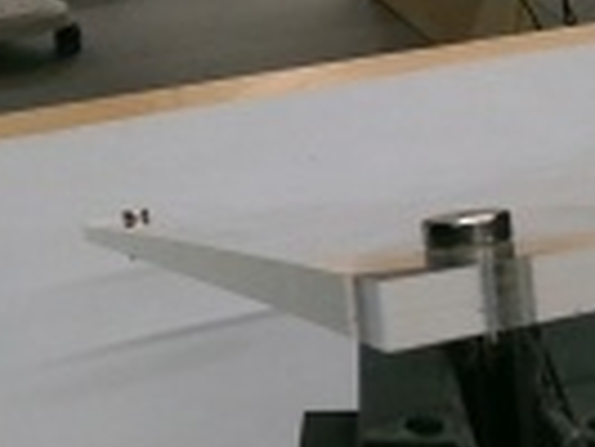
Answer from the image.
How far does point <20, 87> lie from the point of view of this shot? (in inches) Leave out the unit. 68.2
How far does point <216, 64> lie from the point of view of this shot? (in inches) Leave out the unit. 71.6
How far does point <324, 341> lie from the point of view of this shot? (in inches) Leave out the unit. 12.6
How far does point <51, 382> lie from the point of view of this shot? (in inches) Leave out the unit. 11.9
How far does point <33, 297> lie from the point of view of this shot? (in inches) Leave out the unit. 13.3
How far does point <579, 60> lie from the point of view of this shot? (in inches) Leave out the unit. 19.9
